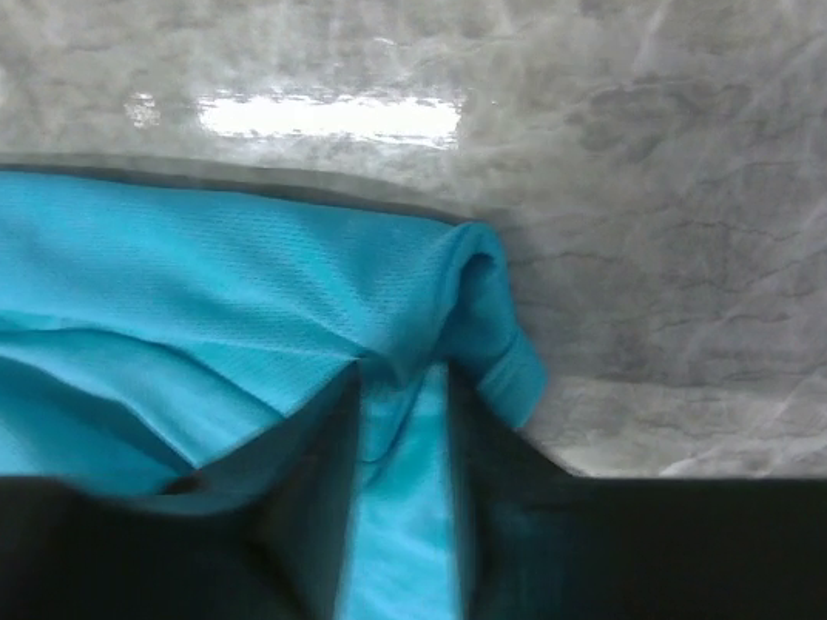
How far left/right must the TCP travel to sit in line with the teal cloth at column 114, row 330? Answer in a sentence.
I'd say 8 cm left.
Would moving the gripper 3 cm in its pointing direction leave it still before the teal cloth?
no
